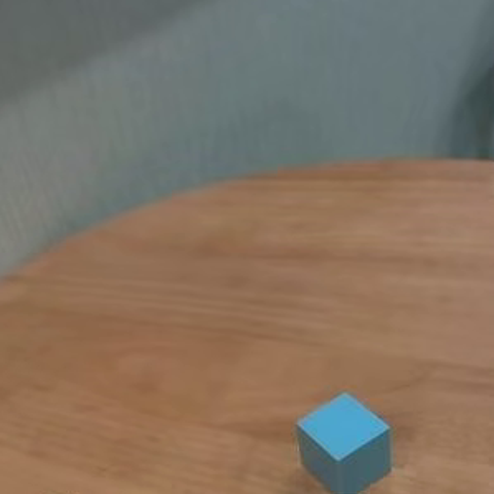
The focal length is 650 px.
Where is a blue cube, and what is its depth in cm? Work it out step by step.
Location: (346, 443)
Edges: (322, 407), (369, 483)
Apparent span = sqrt((369 - 322)^2 + (483 - 407)^2) = 89 px
Real span ≈ 4.0 cm
Depth = focal length * real span / apparent span = 650 * 4.0 / 89 = 29.2 cm
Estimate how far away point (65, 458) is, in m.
0.360
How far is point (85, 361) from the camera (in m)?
0.422
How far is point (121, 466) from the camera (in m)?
0.345
